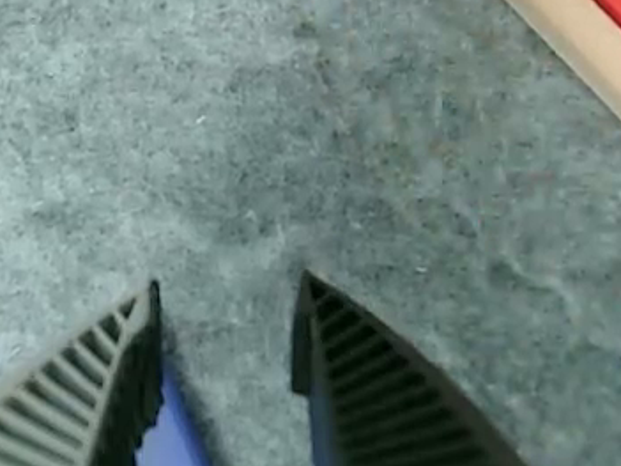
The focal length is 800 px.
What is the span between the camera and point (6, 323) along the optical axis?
0.18 meters

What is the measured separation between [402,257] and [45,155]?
8.6 cm

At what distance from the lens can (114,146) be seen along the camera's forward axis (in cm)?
18.5

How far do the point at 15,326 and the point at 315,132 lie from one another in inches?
3.24

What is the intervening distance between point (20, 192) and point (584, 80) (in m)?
0.13

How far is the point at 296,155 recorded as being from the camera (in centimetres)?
18.6

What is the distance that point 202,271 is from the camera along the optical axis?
18.3 cm

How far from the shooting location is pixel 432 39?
7.41 inches

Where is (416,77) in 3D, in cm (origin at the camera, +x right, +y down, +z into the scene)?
(2.5, -3.6, 18.7)

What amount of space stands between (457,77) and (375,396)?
4.07 inches

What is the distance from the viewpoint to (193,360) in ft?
0.60

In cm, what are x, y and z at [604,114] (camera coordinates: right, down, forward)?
(6.5, -2.7, 18.6)

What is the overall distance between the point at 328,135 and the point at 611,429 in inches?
3.39

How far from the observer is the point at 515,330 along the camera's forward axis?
183 millimetres

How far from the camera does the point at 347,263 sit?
0.602ft

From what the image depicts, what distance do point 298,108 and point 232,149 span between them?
0.02 metres

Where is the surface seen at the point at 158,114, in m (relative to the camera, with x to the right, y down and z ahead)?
(-0.036, -0.028, 0.186)

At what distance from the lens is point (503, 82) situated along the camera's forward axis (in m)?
0.19
